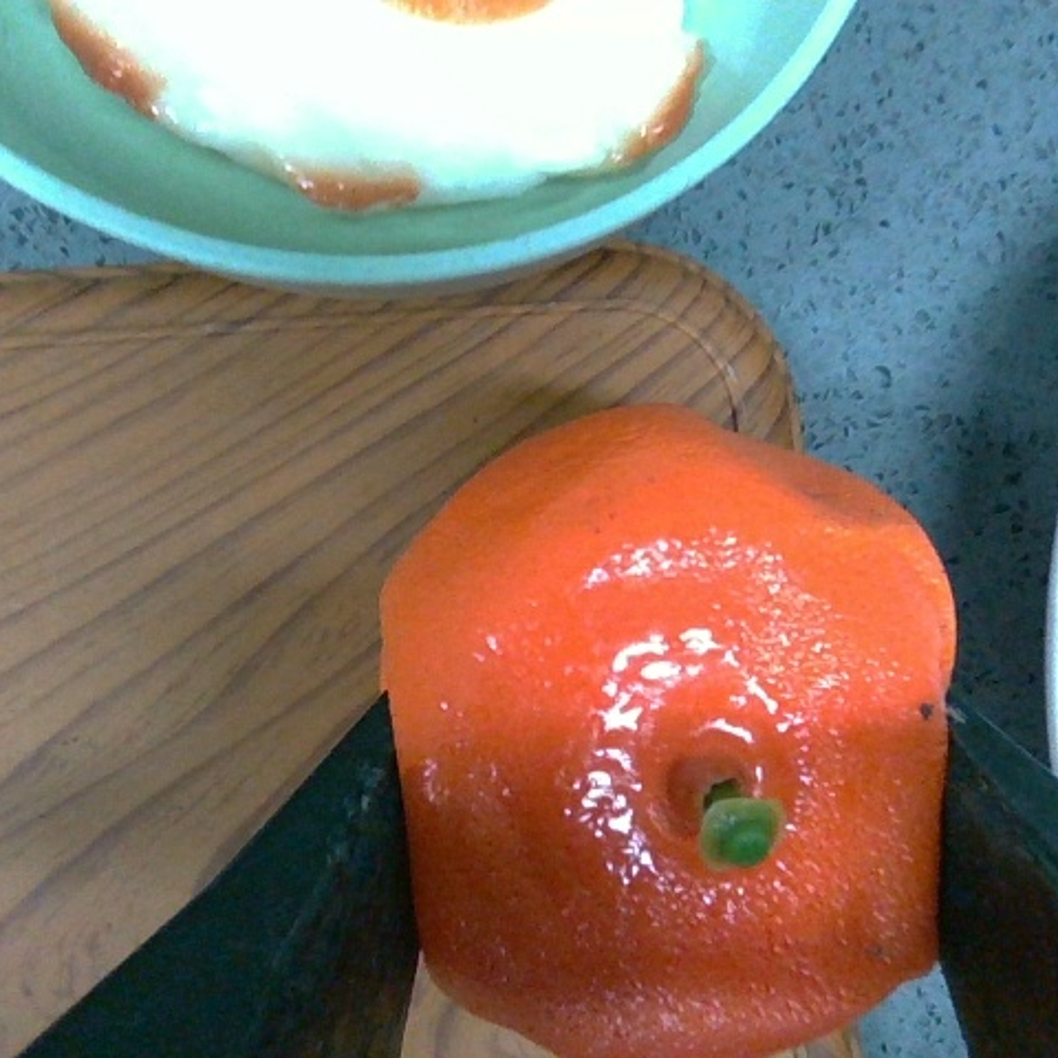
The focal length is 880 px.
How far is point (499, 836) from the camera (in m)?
0.08
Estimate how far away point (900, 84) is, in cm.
17.0
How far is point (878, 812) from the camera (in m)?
0.08
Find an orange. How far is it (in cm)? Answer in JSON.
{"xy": [671, 640], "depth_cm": 7.7}
